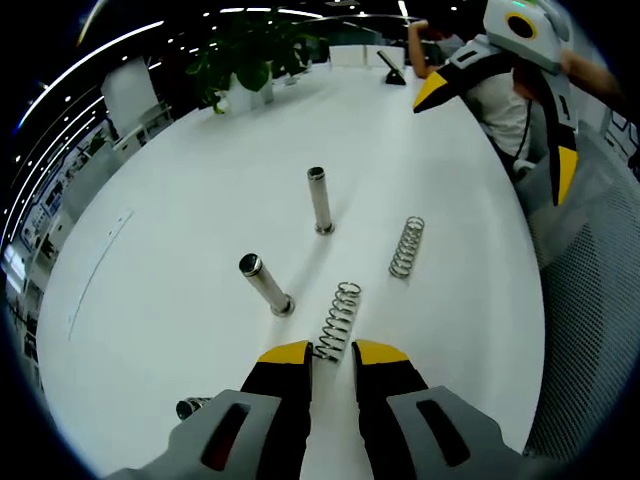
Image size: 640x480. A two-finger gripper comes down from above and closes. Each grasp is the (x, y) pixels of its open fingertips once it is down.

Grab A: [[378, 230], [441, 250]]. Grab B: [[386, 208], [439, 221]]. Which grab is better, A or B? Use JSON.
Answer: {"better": "A", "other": "misses"}

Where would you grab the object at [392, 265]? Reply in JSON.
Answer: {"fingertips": [[386, 238], [430, 253]]}

